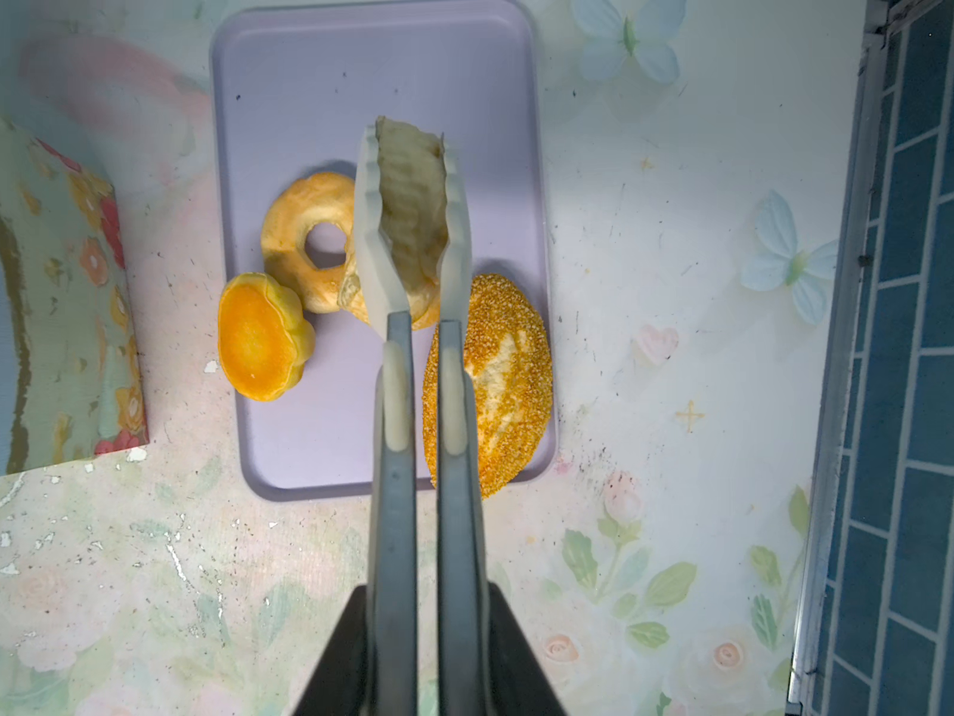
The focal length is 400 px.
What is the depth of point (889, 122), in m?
0.388
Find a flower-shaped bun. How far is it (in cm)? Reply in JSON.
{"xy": [260, 338], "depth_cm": 29.3}
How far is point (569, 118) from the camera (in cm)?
34.9
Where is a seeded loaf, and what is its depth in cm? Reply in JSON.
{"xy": [495, 377], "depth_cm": 28.6}
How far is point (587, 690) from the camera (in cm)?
35.6
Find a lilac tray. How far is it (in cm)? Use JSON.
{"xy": [334, 93], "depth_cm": 34.1}
